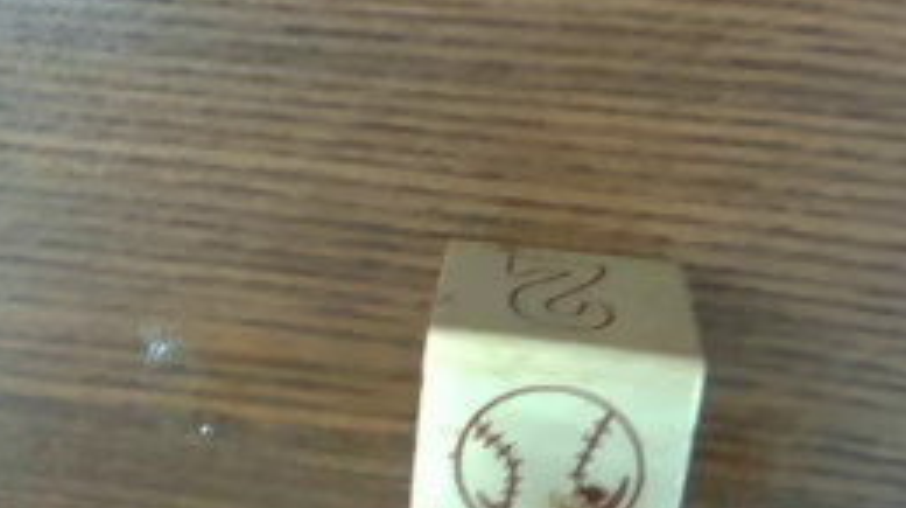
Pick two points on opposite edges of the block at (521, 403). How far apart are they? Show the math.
Real size ~ 2.9 cm
Opposite edges: (424, 392), (695, 423)
Size in the image = sqrt((695 - 424)**2 + (423 - 392)**2) = 273 px
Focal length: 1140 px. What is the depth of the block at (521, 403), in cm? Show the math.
Depth = focal length * real size / size in the image = 1140 * 2.9 / 273 = 12.1 cm
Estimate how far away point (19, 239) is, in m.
0.158
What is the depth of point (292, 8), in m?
0.142
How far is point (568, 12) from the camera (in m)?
0.138
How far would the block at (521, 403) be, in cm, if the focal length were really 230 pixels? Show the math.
Depth = focal length * real size / size in the image = 230 * 2.9 / 273 = 2.4 cm
